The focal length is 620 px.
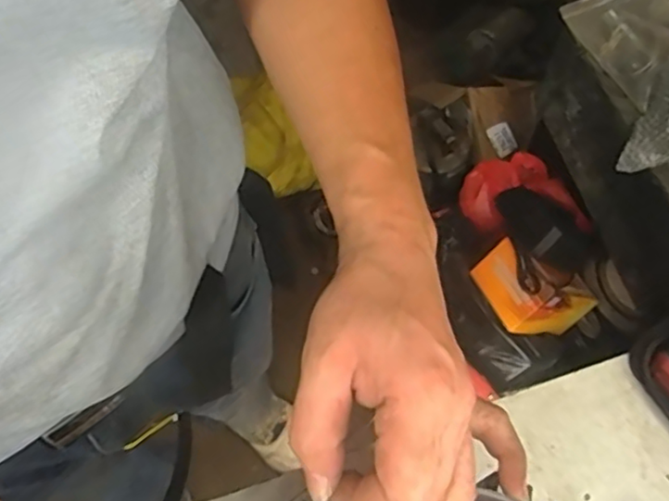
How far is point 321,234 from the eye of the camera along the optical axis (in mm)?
1312

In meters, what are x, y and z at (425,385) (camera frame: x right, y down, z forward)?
(0.038, 0.054, 0.255)

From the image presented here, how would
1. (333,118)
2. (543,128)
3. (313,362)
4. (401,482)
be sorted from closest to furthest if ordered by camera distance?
1. (401,482)
2. (313,362)
3. (333,118)
4. (543,128)

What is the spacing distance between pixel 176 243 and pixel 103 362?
0.245 ft

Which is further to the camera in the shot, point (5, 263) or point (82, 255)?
point (82, 255)

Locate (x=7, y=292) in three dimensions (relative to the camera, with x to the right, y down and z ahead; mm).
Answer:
(-151, 18, 306)

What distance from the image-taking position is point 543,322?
0.837 m

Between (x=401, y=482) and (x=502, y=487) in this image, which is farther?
(x=502, y=487)

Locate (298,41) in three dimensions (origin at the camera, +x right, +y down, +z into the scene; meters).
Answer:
(-0.020, -0.120, 0.347)

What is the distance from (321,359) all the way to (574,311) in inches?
26.42

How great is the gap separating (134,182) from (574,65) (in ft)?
1.992

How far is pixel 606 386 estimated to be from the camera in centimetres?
51.3

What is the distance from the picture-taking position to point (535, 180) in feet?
3.037

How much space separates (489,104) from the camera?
1.085 m

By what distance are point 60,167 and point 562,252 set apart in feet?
2.454

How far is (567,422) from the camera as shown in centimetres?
50.3

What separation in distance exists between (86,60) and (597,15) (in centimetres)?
63.8

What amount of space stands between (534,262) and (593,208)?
0.101 metres

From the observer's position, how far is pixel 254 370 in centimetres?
67.8

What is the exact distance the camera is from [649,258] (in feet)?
2.347

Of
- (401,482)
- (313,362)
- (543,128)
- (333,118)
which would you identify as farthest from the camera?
(543,128)

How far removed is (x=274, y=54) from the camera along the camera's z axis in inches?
13.93

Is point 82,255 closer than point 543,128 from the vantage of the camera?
Yes
